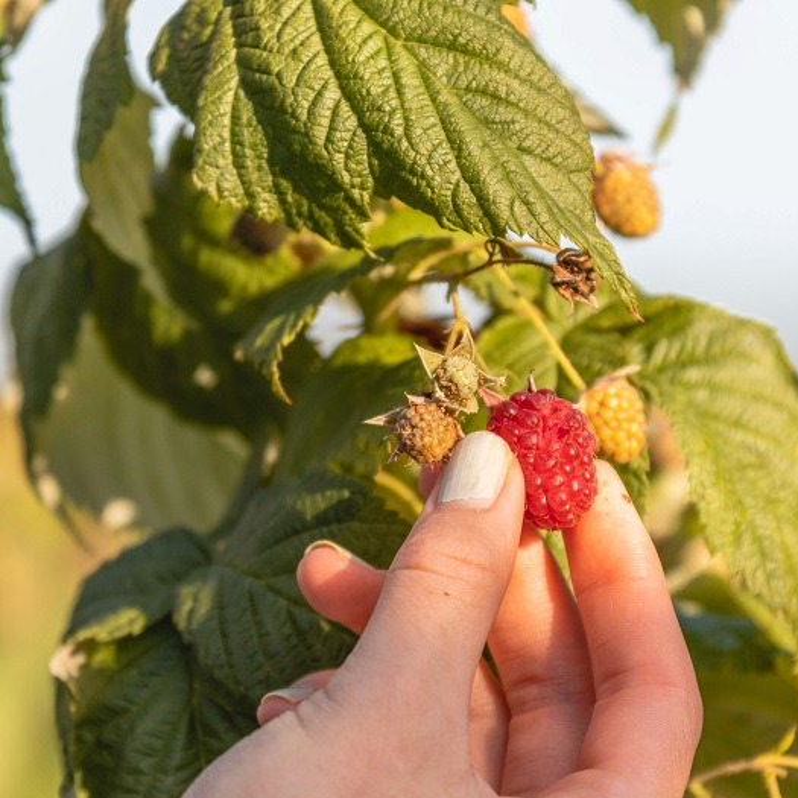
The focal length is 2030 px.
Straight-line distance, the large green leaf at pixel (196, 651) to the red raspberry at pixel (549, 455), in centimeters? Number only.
8.9
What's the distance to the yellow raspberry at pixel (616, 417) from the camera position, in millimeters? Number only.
346
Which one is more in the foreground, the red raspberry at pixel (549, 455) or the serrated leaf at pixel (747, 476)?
red raspberry
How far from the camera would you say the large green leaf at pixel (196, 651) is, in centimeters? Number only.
37.3
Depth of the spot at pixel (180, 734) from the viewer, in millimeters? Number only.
376
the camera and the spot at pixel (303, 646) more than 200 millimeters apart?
Yes.
